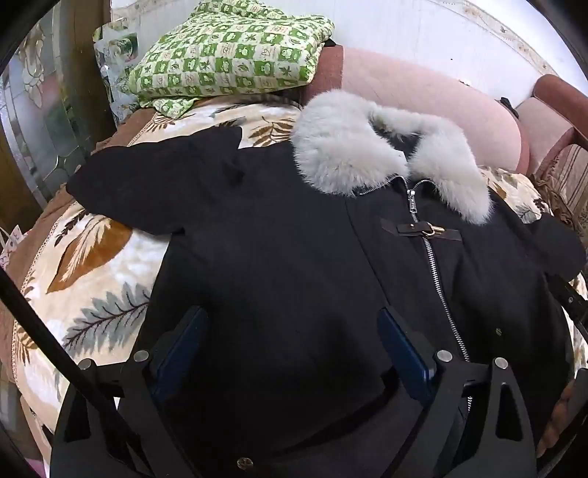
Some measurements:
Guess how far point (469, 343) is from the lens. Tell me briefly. 15.4cm.
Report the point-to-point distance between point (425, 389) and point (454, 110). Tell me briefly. Straight line: 65.4cm.
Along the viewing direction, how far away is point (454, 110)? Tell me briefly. Somewhere near 40.0cm.
